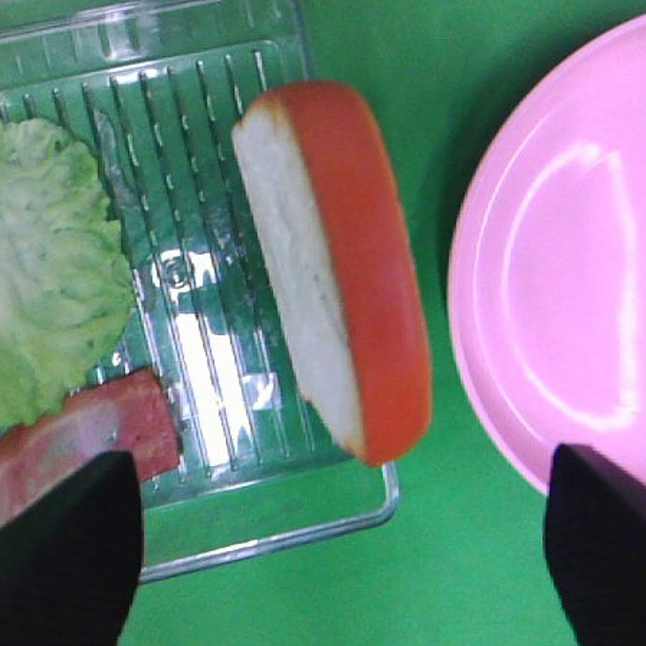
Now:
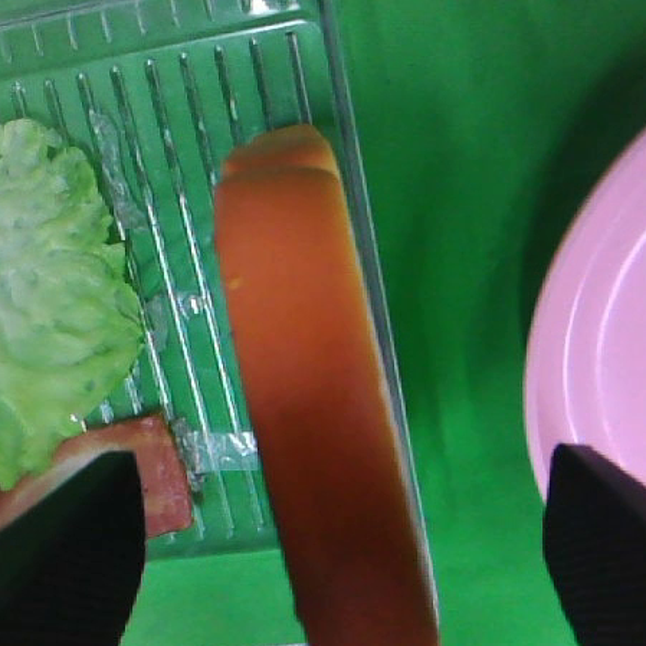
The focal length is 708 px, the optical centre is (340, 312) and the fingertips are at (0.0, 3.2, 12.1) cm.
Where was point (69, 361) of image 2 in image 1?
[73, 323]
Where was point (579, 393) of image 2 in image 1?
[487, 325]
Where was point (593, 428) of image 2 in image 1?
[500, 350]
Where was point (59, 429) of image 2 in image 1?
[67, 379]
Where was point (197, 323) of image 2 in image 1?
[179, 290]
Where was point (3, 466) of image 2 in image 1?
[26, 405]
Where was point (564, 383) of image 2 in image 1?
[477, 314]
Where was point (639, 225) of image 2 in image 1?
[516, 189]
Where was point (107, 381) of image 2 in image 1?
[104, 341]
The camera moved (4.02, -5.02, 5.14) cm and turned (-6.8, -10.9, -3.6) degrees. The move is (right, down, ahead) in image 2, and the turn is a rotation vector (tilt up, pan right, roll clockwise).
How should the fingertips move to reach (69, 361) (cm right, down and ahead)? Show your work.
Match in image 1: (73, 323)
Lens distortion: small
Corrected for the turn = (73, 323) rotated by (6.8, 10.9, 3.6) degrees = (219, 228)
Parallax in x = 219 - 69 = 150 px
Pixels from centre = 219 - 340 = -121 px
Depth = (focal length * move right - pixels from centre * move ahead) / parallax = (708 * 4.02 - (-121) * 5.14) / 150 = (2846.16 - (-621.94)) / 150 = 3468.1 / 150 = 23.1 cm
Right of the camera = (x - centre x) * depth / focal length = (69 - 340) * 23.1 / 708 = -8.8 cm
Down from the camera = (y - centre y) * depth / focal length = (361 - 312) * 23.1 / 708 = 1.6 cm
From the fingertips = (right, down, depth) - fingertips = (-8.8, 1.6, 23.1) - (0.0, 3.2, 12.1) = (-8.8, -1.6, 11.0) cm
If I closed now, would that point be between the fingertips? no
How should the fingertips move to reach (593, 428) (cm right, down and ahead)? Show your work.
Match in image 1: (500, 350)
Lens distortion: small
Corrected for the turn = (500, 350) rotated by (6.8, 10.9, 3.6) degrees = (650, 280)
Parallax in y = 280 - 428 = -148 px
Pixels from centre = 280 - 312 = -32 px
Depth = (focal length * move down - pixels from centre * move ahead) / parallax = (708 * (-5.02) - (-32) * 5.14) / (-148) = (-3554.16 - (-164.48)) / (-148) = -3389.68 / (-148) = 22.9 cm
Right of the camera = (x - centre x) * depth / focal length = (593 - 340) * 22.9 / 708 = 8.2 cm
Down from the camera = (y - centre y) * depth / focal length = (428 - 312) * 22.9 / 708 = 3.8 cm
From the fingertips = (right, down, depth) - fingertips = (8.2, 3.8, 22.9) - (0.0, 3.2, 12.1) = (8.2, 0.6, 10.8) cm
If I closed now, would that point be between the fingertips? no
